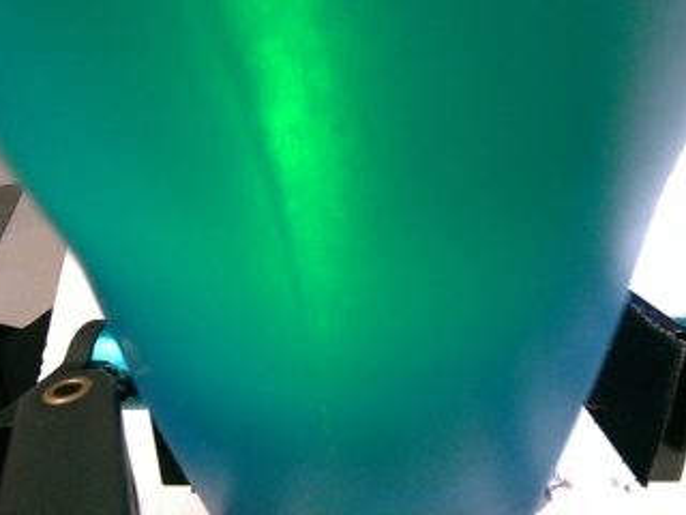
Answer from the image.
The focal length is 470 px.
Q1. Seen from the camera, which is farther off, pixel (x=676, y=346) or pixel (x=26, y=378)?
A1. Pixel (x=26, y=378).

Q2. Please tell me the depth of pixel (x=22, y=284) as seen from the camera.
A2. 115 centimetres.

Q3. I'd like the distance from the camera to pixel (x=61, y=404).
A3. 6 centimetres.

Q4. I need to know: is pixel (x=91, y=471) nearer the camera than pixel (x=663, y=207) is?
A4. Yes.

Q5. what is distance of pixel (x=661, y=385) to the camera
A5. 8 centimetres.

